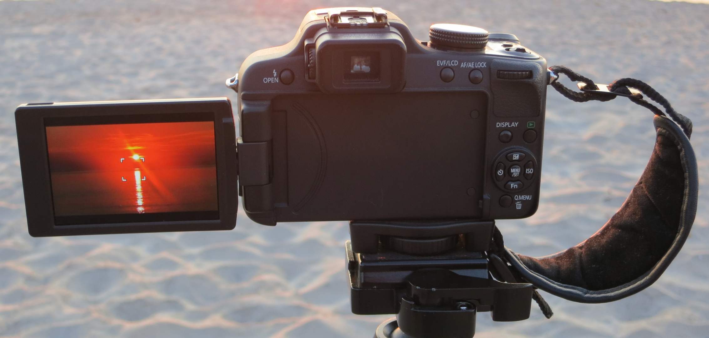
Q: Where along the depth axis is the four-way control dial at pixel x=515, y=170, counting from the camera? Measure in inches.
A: Approx. 15.5 in
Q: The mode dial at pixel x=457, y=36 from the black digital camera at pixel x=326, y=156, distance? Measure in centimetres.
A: Approx. 6.9 cm
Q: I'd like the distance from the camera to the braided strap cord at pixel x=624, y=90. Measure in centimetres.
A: Approx. 39.9 cm
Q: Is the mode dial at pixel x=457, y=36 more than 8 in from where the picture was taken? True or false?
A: True
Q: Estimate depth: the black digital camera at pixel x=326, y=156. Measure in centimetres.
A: Approx. 38.7 cm
